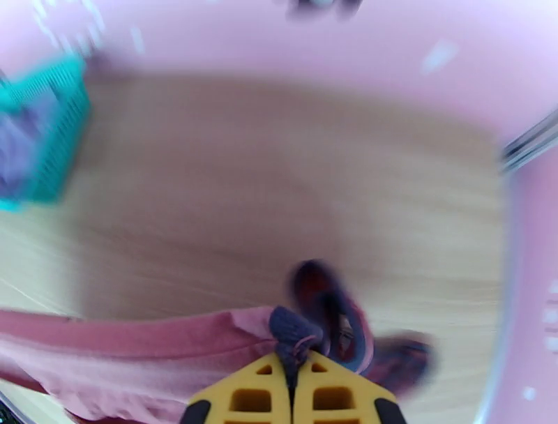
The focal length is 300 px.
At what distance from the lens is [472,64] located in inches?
11.40

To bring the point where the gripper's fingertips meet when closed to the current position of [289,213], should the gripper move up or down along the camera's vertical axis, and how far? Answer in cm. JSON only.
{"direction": "up", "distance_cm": 5.7}

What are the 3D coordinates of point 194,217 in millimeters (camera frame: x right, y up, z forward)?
(-115, 2, 354)

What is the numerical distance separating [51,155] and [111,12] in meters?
0.23

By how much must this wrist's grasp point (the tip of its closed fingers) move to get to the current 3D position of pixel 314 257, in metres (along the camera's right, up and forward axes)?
(0.030, 0.004, 0.257)

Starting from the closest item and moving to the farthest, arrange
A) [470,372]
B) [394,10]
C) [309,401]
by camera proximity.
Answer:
[309,401] < [394,10] < [470,372]

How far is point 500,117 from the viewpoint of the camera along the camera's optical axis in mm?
363

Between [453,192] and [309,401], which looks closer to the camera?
[309,401]

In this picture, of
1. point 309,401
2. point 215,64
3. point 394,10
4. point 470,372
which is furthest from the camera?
point 215,64

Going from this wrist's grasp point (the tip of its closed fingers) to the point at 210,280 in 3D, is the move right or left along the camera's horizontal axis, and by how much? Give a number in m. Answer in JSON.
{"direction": "left", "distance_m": 0.095}

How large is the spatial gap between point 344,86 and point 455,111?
0.19 meters

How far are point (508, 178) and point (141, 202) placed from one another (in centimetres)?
58.1

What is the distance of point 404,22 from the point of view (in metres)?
0.27

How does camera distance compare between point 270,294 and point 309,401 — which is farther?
point 270,294

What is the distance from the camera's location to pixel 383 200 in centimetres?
36.5

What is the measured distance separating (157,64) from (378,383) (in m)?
0.58

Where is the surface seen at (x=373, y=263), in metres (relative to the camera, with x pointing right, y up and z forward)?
(0.105, -0.053, 0.347)

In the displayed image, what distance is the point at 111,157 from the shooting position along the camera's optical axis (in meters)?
0.37

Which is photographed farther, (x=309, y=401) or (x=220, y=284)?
(x=220, y=284)

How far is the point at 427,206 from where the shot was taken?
365 millimetres

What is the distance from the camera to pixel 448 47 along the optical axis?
27.9 cm

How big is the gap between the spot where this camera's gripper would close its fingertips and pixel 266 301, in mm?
250

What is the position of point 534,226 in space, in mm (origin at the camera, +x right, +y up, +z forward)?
(428, -12, 362)

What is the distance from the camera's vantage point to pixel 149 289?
0.33m

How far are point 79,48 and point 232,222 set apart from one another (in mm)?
442

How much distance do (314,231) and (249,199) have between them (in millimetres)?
88

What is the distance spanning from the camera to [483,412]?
337 mm
